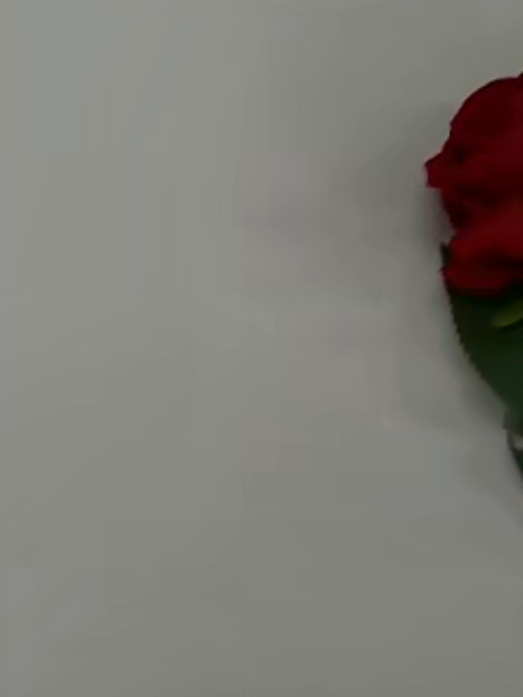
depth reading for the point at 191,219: 273 millimeters
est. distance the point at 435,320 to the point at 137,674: 145 millimeters
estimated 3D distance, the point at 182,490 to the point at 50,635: 57 millimeters
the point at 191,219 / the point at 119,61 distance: 56 millimeters
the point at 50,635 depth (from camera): 266 millimeters
